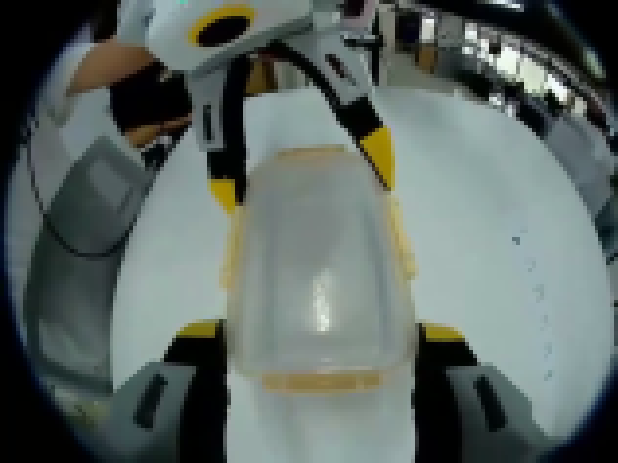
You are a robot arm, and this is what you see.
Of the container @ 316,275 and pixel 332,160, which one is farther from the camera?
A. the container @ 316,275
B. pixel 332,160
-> B
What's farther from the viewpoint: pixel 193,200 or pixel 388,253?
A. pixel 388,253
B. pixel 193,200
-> B
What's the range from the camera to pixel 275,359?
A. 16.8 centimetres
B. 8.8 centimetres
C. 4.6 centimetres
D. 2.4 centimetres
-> B
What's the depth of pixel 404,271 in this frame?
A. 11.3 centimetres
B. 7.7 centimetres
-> A
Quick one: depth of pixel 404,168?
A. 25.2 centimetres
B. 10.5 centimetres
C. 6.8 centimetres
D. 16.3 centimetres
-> A
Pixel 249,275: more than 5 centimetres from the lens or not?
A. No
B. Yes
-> B
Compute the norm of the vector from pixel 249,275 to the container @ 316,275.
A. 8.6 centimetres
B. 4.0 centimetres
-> B
